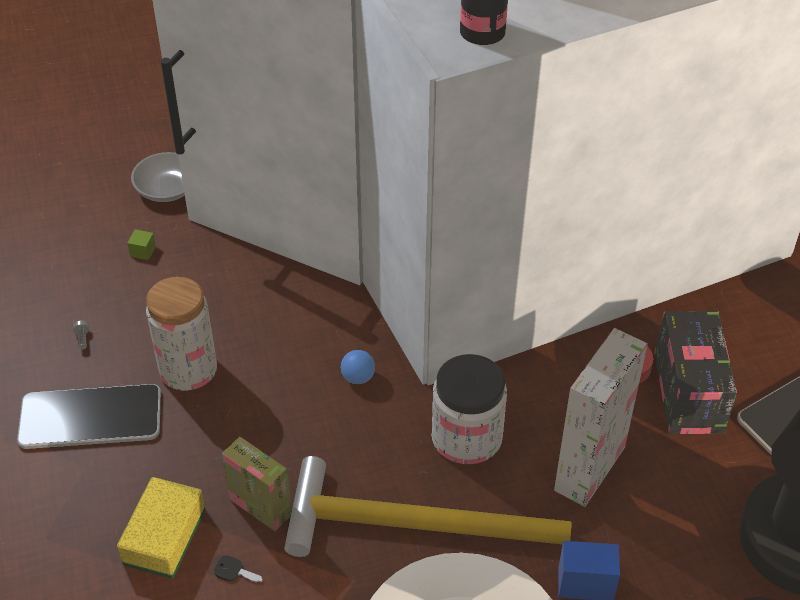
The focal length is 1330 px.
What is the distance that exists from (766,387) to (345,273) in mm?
522

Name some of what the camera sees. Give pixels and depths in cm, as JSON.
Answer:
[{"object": "jar", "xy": [181, 333], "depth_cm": 146.1}, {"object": "key", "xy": [233, 570], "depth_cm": 138.2}]

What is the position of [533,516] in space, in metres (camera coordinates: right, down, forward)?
(0.144, 0.233, 1.430)

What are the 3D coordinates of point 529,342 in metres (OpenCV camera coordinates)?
(0.153, 0.050, 1.574)

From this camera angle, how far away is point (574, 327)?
1.592 meters

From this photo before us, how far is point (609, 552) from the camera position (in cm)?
134.1

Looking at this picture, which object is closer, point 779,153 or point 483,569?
point 483,569

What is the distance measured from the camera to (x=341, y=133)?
1.473 m

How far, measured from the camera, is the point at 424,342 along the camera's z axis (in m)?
1.492

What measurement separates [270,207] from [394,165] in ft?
0.929

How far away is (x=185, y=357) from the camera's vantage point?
1.492 m

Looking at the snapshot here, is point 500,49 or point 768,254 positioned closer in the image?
point 500,49

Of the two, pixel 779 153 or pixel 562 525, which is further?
pixel 779 153

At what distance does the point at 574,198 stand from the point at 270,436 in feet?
1.415

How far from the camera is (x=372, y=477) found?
1.463 m

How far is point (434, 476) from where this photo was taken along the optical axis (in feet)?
4.804

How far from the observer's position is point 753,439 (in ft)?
4.914

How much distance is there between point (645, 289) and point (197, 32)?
60.6cm
